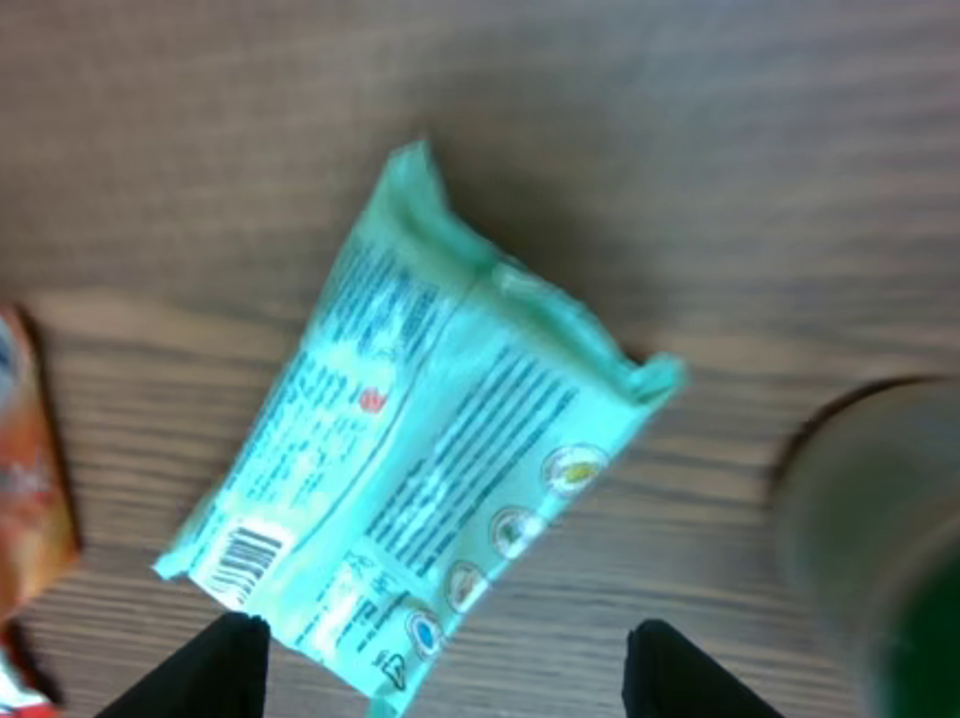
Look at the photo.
Distance between end-effector fingertips and the barcode near (249, 556) in cm? Just the number.
9.4
